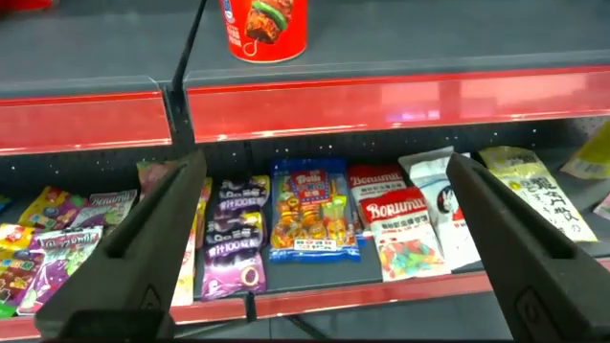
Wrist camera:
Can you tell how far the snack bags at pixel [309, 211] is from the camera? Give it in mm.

Approx. 599 millimetres.

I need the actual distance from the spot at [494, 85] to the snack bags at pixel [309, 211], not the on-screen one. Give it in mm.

Approx. 390 millimetres.

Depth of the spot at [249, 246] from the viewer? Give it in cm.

Approx. 56.5 centimetres.

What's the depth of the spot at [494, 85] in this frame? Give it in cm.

Approx. 28.0 centimetres.

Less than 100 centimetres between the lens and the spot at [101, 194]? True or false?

True.

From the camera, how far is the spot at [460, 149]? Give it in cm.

Approx. 74.9 centimetres.

